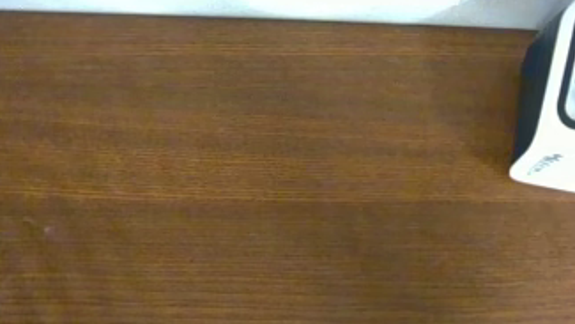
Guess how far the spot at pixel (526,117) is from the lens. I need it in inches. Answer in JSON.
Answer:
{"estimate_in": 17.2}
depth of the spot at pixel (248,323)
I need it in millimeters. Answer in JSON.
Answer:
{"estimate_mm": 398}
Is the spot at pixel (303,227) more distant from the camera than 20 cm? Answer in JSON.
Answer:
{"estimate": true}
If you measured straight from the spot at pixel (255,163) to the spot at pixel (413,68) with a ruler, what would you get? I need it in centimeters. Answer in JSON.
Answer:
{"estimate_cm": 15.1}
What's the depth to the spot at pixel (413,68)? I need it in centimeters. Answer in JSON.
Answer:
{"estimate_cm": 46.8}
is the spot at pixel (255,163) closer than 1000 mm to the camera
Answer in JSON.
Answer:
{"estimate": true}
